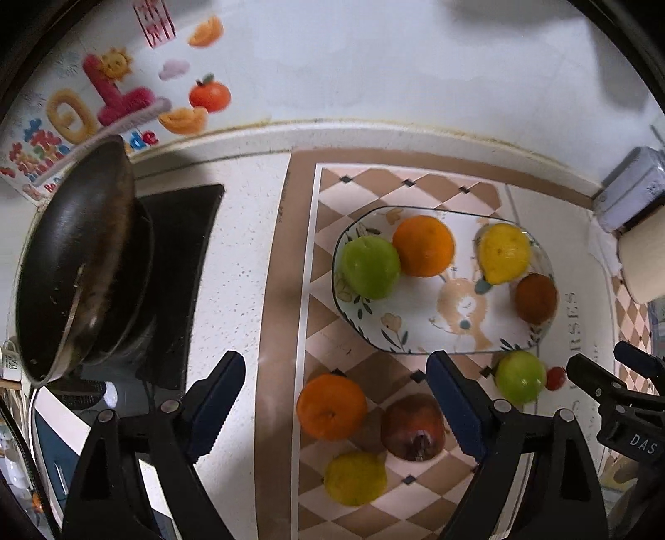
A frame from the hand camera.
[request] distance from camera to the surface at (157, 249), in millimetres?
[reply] The distance from the camera to the surface at (157, 249) is 294 mm.
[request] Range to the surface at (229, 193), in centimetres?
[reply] Along the camera's viewing axis, the surface at (229, 193) is 32.1 cm out.
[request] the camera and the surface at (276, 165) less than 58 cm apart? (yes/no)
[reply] Yes.
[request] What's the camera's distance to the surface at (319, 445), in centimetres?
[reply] The estimated depth of the surface at (319, 445) from the camera is 22.1 cm.
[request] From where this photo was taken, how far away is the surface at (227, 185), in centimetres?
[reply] The z-distance from the camera to the surface at (227, 185) is 32.7 cm.
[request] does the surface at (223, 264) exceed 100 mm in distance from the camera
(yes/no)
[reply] Yes.
